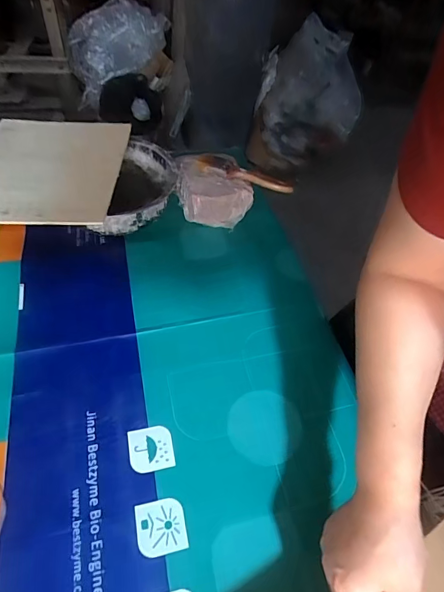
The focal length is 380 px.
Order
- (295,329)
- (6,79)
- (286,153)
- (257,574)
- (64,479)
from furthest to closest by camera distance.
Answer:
(6,79) > (286,153) > (295,329) > (64,479) > (257,574)

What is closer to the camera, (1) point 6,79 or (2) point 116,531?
(2) point 116,531

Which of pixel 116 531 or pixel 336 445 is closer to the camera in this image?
pixel 116 531

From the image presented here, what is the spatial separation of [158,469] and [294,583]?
0.587 feet

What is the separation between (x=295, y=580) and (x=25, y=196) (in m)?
0.61

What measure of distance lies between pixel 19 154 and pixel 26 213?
0.645 ft

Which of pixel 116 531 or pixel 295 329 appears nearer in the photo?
pixel 116 531

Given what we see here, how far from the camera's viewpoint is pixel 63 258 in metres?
0.62

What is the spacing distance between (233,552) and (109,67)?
2.51m

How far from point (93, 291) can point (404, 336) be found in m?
0.45

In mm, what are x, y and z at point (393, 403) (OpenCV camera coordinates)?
(142, 89, 310)

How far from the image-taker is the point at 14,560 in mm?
368

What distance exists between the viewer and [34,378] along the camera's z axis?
1.596ft

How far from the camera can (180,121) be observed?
1.82m

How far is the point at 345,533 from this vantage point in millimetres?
309

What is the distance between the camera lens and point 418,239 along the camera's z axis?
1.007ft

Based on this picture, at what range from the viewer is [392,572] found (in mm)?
279

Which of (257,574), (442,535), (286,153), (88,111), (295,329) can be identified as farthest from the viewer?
(88,111)

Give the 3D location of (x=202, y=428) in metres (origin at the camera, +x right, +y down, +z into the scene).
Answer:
(-0.024, 0.164, 0.465)

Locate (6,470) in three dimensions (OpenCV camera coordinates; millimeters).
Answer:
(-238, 193, 414)

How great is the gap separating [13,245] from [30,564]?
44.9 centimetres

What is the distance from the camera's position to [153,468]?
17.04 inches

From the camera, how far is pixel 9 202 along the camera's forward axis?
22.21 inches
